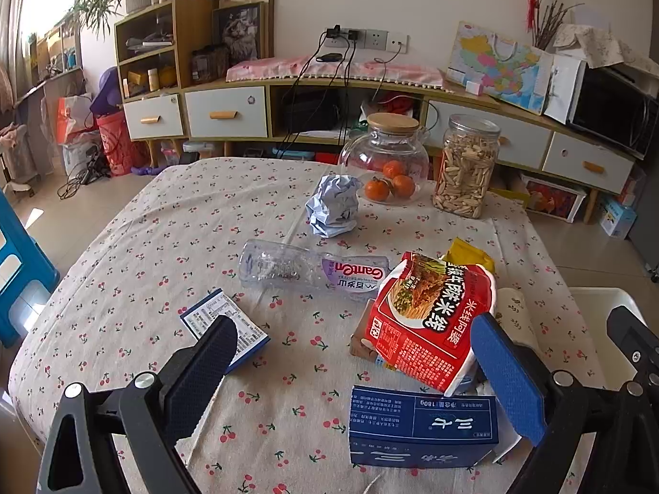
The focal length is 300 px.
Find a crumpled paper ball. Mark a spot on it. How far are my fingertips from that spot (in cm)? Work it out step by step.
Where the fingertips would meet: at (353, 313), depth ≈ 13.1 cm
Crumpled paper ball: at (334, 205), depth ≈ 37.9 cm
Ahead = object depth - fingertip depth = 37.9 - 13.1 = 24.8 cm
Right of the fingertips ≈ -2.5 cm
Down from the fingertips ≈ -7.5 cm
Total distance = √(ahead² + right² + down²) = √(24.8² + (-2.5)² + (-7.5)²) = 26.0 cm
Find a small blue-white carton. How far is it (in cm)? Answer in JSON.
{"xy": [207, 311], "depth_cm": 26.9}
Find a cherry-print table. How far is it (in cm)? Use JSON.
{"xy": [169, 227], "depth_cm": 39.9}
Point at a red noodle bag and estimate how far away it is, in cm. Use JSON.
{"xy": [432, 318], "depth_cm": 20.3}
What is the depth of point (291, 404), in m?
0.225
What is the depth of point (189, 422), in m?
0.065
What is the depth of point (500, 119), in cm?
86.9
